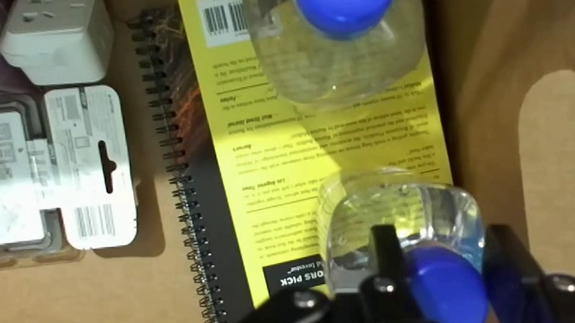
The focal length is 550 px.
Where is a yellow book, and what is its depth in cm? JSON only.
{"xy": [281, 148], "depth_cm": 33.2}
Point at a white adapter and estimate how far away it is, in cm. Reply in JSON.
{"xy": [55, 44], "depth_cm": 29.9}
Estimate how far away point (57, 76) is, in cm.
32.0
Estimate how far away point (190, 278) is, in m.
0.364
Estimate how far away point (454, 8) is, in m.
0.297
